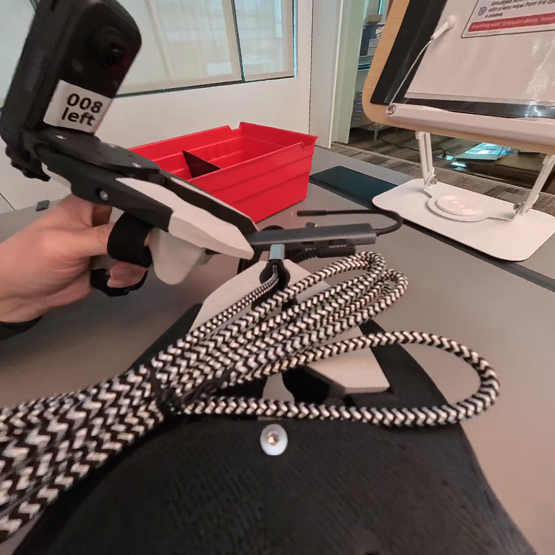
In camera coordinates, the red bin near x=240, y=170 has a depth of 0.303m.
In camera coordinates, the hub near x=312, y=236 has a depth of 0.156m.
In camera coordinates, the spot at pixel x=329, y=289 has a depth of 0.075m.
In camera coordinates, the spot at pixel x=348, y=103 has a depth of 3.020m.
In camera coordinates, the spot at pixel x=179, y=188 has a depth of 0.181m.
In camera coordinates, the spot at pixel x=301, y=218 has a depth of 0.391m.
